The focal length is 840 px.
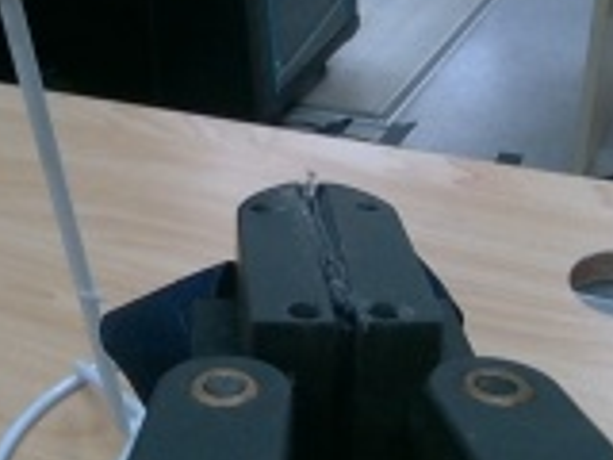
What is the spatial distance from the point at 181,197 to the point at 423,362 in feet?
1.273

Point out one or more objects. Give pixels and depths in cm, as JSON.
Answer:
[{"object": "rack", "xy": [13, 44], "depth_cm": 20.7}]

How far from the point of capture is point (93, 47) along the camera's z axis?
1.492 meters

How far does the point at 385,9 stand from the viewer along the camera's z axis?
2.404 metres

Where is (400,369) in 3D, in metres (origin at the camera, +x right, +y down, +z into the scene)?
(0.009, 0.014, 0.083)

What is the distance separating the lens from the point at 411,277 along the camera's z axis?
0.091m

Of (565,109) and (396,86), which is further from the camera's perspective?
(396,86)

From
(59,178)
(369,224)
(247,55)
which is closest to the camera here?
(369,224)

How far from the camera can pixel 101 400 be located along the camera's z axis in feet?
1.109

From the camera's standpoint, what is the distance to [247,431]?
66mm

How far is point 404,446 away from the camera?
0.278 feet

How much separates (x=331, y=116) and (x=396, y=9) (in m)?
0.636

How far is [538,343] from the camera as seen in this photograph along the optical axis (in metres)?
0.353

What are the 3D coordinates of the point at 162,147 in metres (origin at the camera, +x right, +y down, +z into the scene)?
(-0.090, -0.051, 0.510)

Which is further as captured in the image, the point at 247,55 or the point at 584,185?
the point at 247,55

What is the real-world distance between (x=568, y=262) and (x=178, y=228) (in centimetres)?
19.5

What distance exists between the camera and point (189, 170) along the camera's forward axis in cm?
48.5
